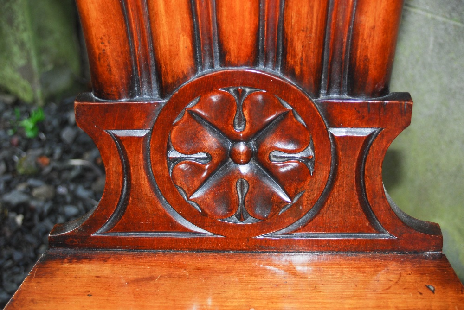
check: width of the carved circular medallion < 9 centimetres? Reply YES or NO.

NO

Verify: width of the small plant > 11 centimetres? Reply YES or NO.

NO

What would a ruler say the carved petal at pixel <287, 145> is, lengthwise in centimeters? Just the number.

6.8

